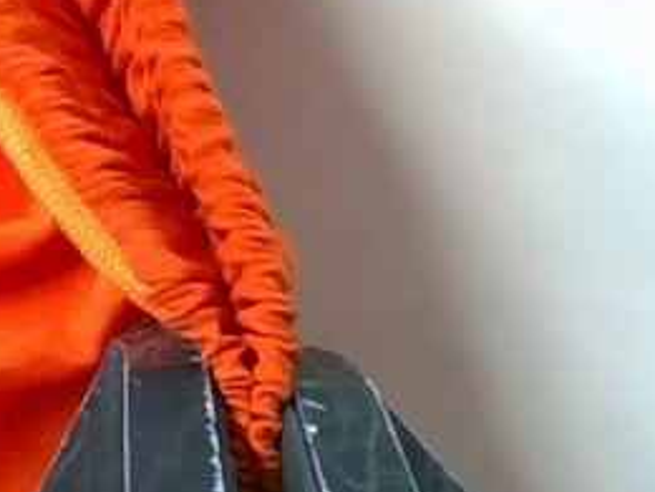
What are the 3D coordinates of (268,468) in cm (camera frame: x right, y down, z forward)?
(-0.4, 1.6, 7.4)

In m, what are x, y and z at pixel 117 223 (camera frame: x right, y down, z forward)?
(-0.018, -0.002, 0.084)

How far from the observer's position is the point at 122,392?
7.3 centimetres

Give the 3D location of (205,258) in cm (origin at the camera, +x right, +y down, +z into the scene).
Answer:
(-1.0, 0.1, 8.4)

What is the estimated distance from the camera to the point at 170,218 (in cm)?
8.5

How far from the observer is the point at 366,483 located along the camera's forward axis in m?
0.069

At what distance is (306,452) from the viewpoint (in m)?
0.071

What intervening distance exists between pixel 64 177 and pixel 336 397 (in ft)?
0.102

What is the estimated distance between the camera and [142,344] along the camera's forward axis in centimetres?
7.9

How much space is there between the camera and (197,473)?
67 millimetres

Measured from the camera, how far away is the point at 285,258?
85 mm

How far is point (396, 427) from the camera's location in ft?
0.245

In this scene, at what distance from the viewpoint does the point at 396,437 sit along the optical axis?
0.241ft
